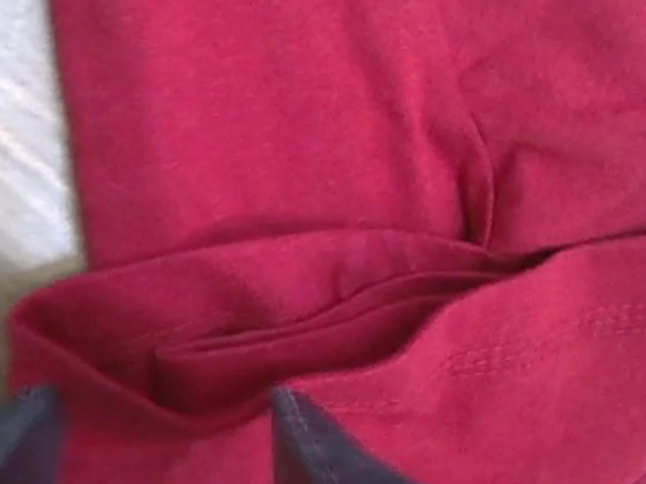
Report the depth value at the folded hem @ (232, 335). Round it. Looks like 17 cm.
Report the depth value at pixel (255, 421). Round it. Looks like 17 cm.
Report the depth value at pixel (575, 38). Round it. Looks like 19 cm.
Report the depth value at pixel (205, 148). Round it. Looks like 16 cm.
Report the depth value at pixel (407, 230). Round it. Looks like 18 cm.
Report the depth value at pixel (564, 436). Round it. Looks like 21 cm.
